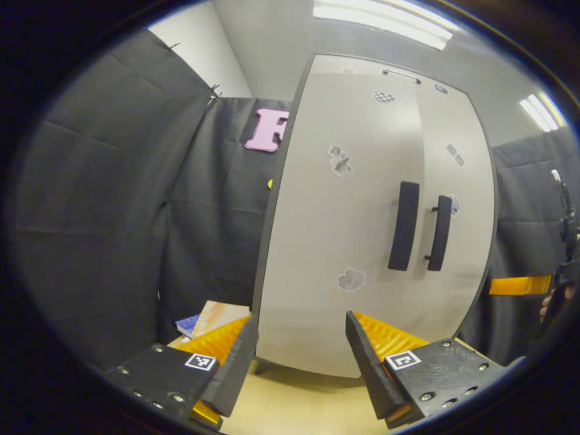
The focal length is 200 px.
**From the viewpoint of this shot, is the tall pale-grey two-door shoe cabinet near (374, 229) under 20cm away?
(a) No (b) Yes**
a

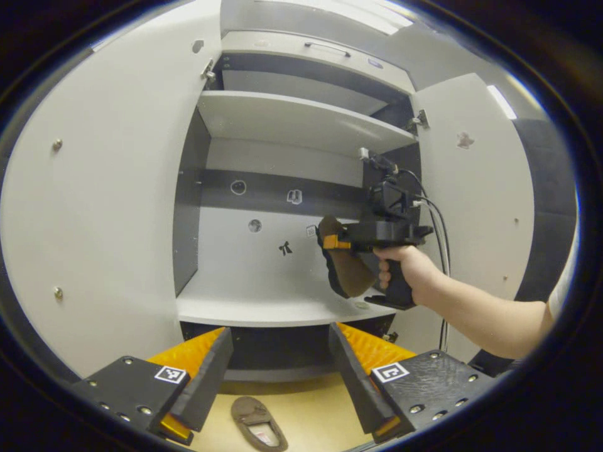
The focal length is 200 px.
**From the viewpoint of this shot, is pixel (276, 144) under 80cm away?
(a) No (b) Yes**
b

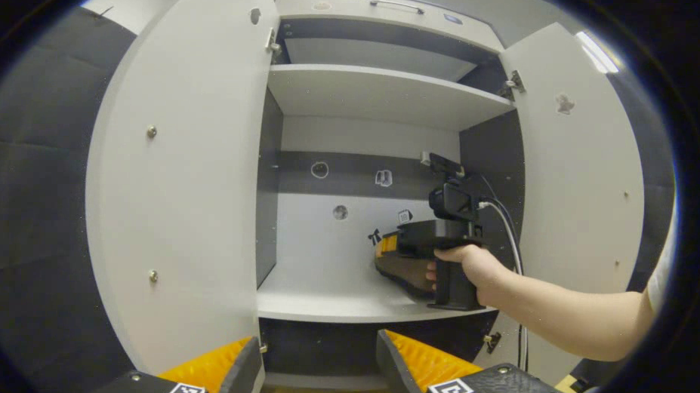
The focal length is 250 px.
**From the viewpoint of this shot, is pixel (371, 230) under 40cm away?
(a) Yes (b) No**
b

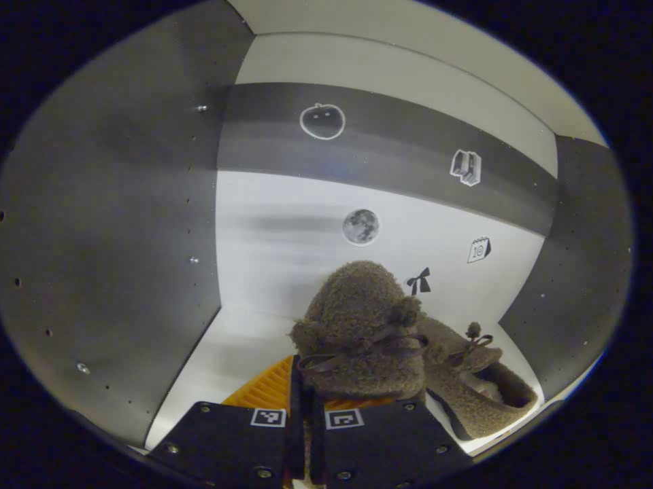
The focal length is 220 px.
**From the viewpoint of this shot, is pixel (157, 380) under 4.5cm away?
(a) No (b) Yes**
a

